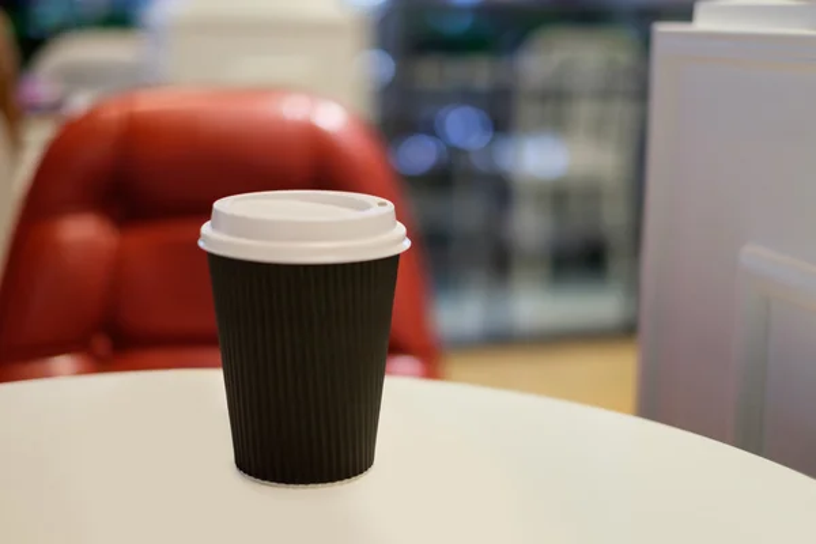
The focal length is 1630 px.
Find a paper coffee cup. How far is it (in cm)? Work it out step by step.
Position in the image: (305, 327)
Edges: (302, 191), (305, 482)
Size in pixels = √((305 - 302)² + (482 - 191)²) = 291 px
True size ≈ 12.4 cm
Distance from the camera = focal length × true size / size in pixels = 1630 × 12.4 / 291 = 69.5 cm
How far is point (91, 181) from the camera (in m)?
0.996
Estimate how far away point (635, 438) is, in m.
0.737
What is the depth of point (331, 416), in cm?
69.9
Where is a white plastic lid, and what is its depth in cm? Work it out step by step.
Position in the image: (302, 229)
Edges: (201, 229), (403, 229)
Size in pixels = 403 - 201 = 202 px
True size ≈ 8.5 cm
Distance from the camera = focal length × true size / size in pixels = 1630 × 8.5 / 202 = 68.6 cm
